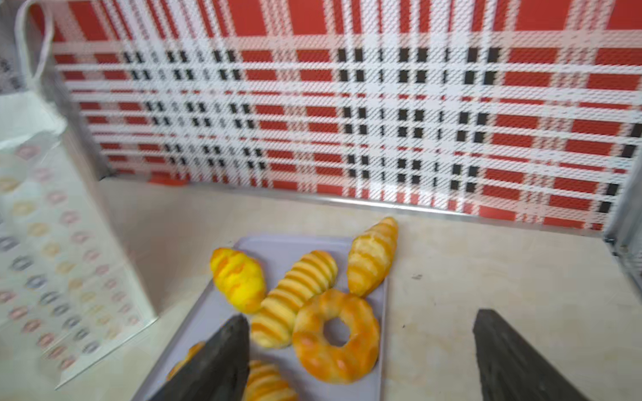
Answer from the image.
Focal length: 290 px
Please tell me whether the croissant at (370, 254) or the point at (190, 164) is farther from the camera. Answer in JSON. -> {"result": "point at (190, 164)"}
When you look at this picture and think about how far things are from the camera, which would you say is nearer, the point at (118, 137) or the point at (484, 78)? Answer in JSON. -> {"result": "point at (484, 78)"}
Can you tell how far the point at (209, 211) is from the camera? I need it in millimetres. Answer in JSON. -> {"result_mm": 649}
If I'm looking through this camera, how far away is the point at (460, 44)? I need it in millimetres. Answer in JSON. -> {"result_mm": 409}
